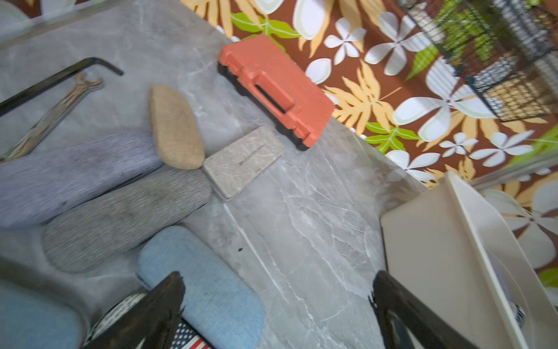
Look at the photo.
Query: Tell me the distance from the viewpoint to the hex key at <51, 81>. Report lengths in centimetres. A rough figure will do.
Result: 25cm or so.
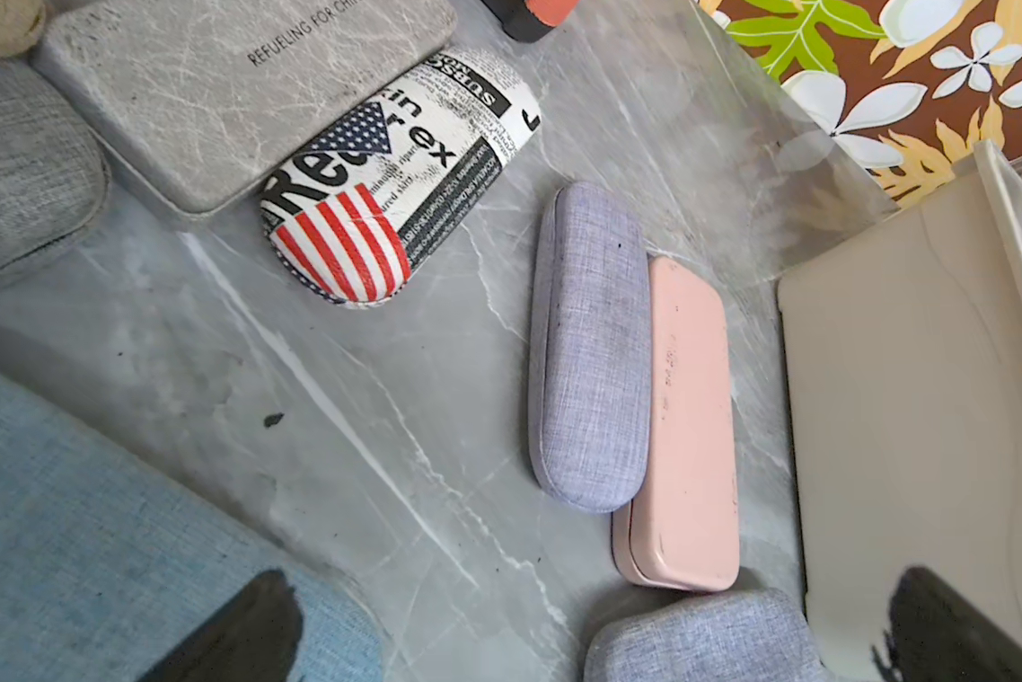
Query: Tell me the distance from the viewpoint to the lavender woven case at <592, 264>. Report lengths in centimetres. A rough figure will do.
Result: 30cm or so.
